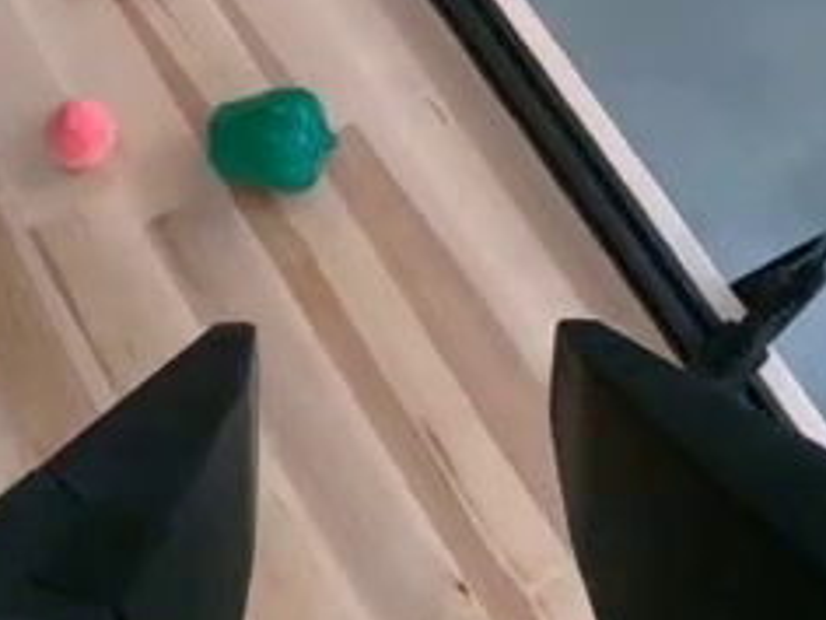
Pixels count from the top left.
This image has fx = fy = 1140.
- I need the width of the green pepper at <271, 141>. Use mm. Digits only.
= 58
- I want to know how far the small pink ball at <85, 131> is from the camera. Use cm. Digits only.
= 51.4
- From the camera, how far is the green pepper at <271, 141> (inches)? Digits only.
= 19.9
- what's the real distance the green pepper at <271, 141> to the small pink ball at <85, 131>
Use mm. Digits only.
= 85
